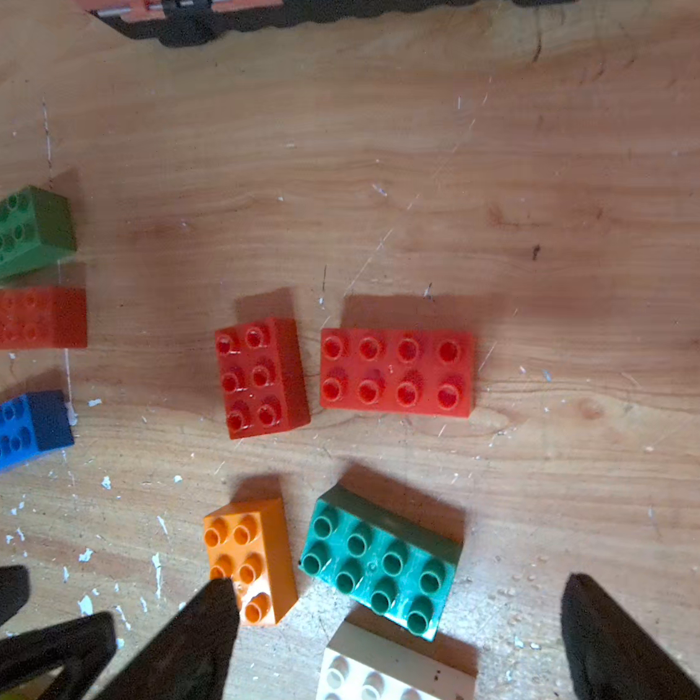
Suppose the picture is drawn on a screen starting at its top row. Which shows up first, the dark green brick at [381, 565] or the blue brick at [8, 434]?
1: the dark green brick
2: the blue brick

2

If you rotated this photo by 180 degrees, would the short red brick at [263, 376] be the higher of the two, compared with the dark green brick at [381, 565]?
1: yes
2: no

2

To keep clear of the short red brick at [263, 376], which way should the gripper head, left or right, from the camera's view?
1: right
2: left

1

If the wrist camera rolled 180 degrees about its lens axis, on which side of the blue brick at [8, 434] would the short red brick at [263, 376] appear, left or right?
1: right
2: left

2

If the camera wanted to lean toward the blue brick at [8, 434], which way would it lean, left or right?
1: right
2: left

2

